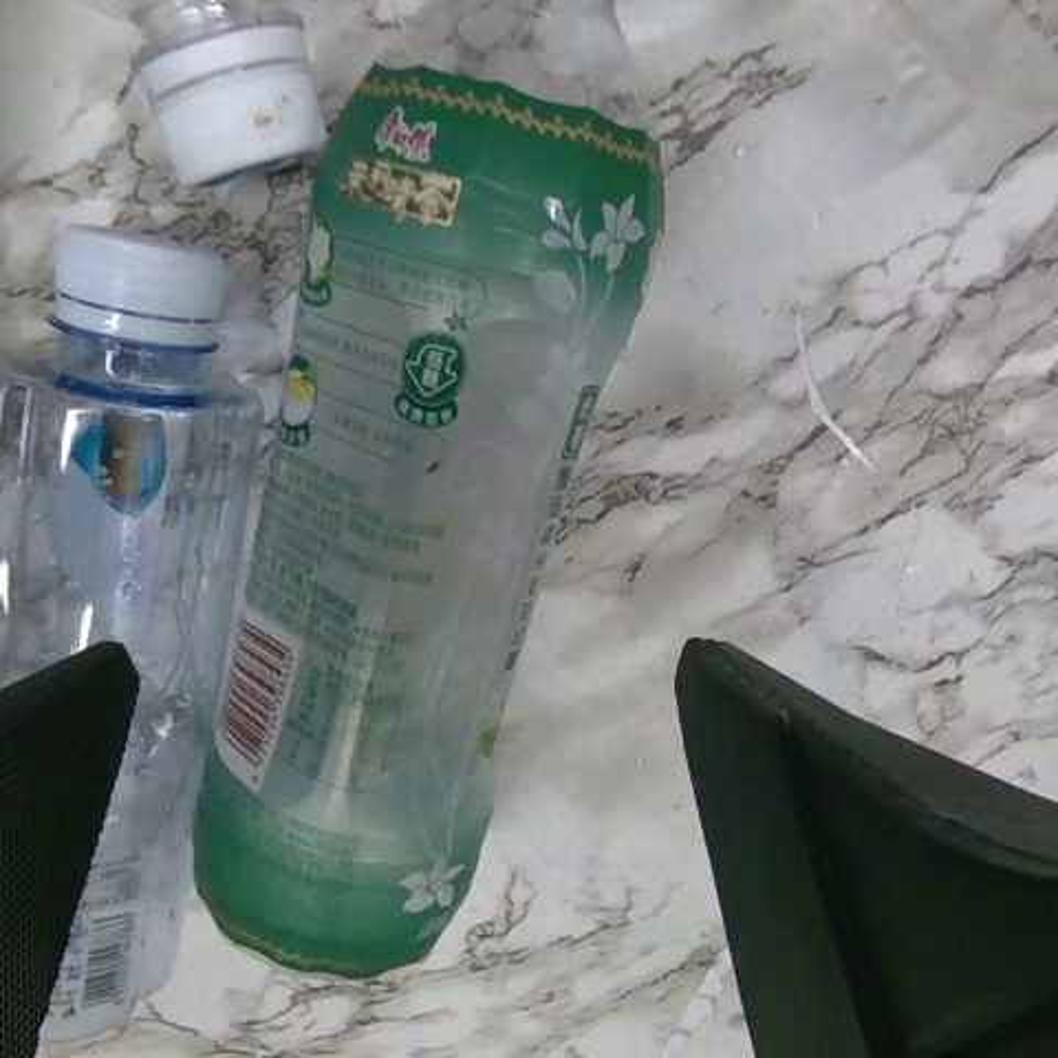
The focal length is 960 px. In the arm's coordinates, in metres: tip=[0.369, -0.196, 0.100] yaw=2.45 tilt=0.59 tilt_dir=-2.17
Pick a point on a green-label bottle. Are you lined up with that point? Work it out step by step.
Green-label bottle: at (490, 181)
Going straight down, the gripper lands at: (416, 606)
Error right in the image ≈ 0.013 m
Error up in the image ≈ 0.072 m
Image right, in the arm's axes = (cos(yaw), sin(yaw)) = (cos(2.45), sin(2.45)) = (-0.770, 0.638)
Image up, in the arm's axes = (-sin(yaw), cos(yaw)) = (-0.638, -0.770)
Move = error right * image right + error up * image up = 0.013 * (-0.770, 0.638) + 0.072 * (-0.638, -0.770) = (-0.056, -0.047) m
Target = tip + move = (0.369, -0.196) + (-0.056, -0.047) = (0.313, -0.243) m
Length of the move = sqrt((-0.056)^2 + (-0.047)^2) = 0.073 m
Lined up (within 0.02 m)? 0.073 >= 0.02, so no
